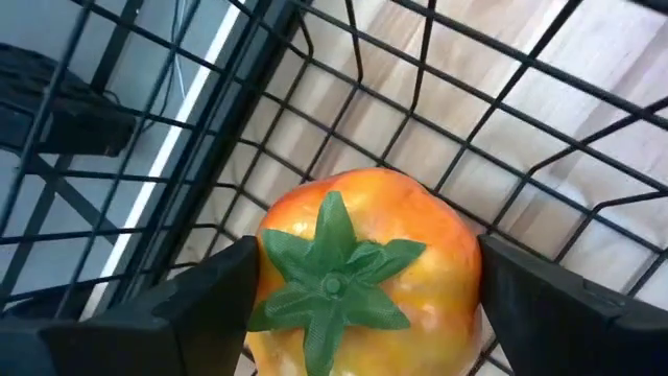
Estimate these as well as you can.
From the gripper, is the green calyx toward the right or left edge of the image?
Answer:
left
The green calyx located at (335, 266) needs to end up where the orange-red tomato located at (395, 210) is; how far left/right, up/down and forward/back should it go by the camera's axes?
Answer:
right: 17 mm, up: 15 mm, forward: 6 mm
